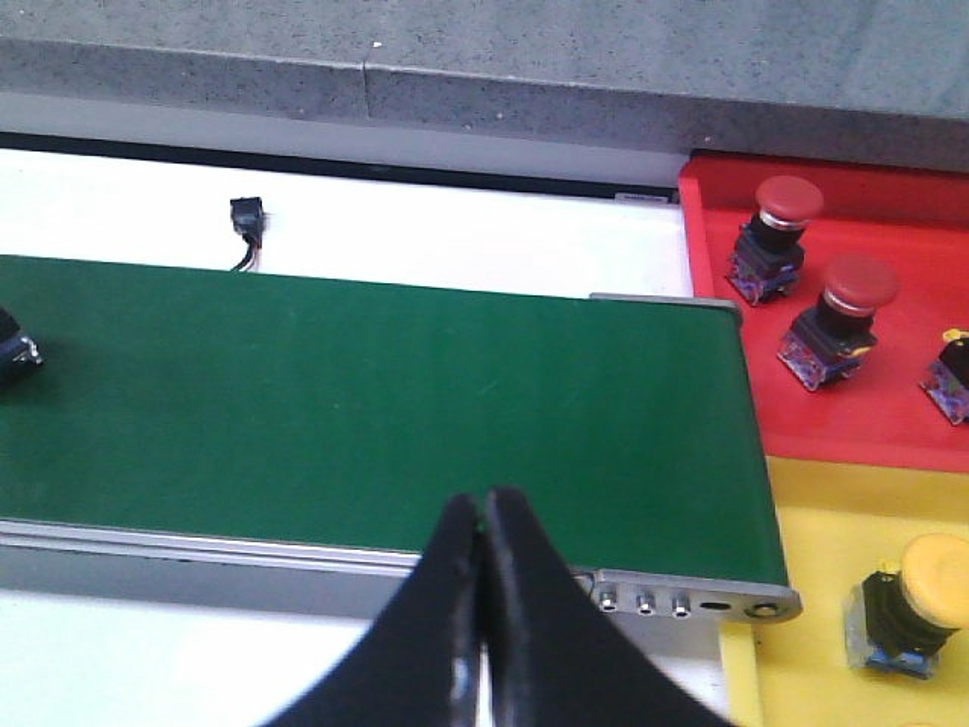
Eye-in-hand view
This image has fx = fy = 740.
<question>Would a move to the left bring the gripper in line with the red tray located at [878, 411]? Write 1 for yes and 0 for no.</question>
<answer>0</answer>
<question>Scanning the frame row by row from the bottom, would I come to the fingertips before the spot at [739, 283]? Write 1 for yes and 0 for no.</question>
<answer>1</answer>
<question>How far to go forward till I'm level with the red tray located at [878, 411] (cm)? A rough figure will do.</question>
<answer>29</answer>
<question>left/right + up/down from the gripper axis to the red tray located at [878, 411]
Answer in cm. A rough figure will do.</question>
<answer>22 right, 11 down</answer>
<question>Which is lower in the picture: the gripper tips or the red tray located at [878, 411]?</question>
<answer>the gripper tips</answer>
